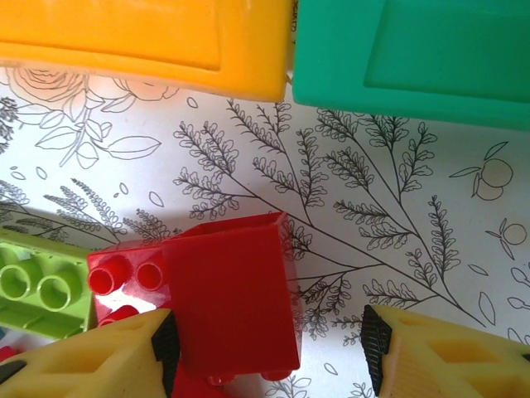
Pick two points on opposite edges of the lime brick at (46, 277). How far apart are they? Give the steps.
Physical size ≈ 3.4 cm
Edges: (46, 241), (46, 337)
Size in the image = 337 - 241 = 96 px
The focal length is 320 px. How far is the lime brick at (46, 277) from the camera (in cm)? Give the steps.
Distance from the camera = focal length * physical size / size in the image = 320 * 3.4 / 96 = 11.3 cm
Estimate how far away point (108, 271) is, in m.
0.10
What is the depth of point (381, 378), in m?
0.08
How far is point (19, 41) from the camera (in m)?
0.08
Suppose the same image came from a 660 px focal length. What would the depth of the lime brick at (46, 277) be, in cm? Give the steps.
Distance from the camera = focal length * physical size / size in the image = 660 * 3.4 / 96 = 23.4 cm
